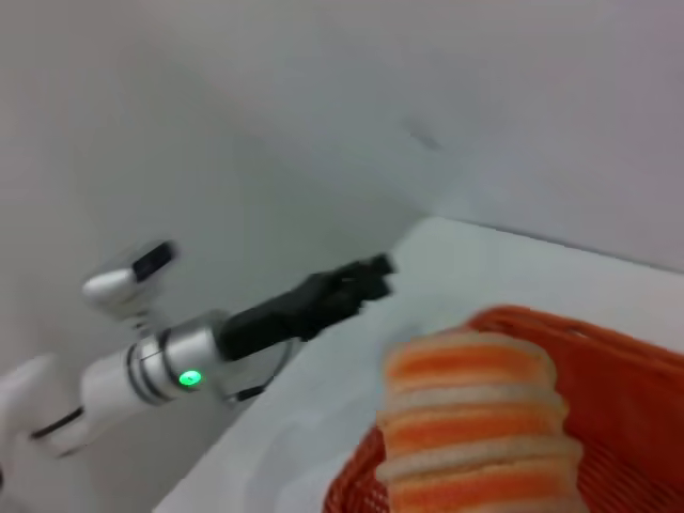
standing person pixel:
Not in this picture
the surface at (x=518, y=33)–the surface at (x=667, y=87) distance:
10.3 centimeters
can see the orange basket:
Yes
